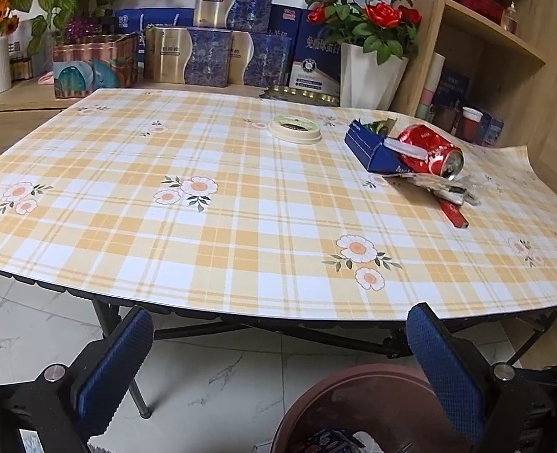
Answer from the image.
- range to point x=132, y=348: 8.9 cm
- point x=379, y=309 range from camera: 22.9 cm
- straight-line distance point x=281, y=336 to point x=132, y=348: 70.9 cm
- front-most of point x=221, y=314, point x=319, y=150: point x=221, y=314
- point-to-point distance point x=379, y=309–point x=411, y=421: 28.6 cm
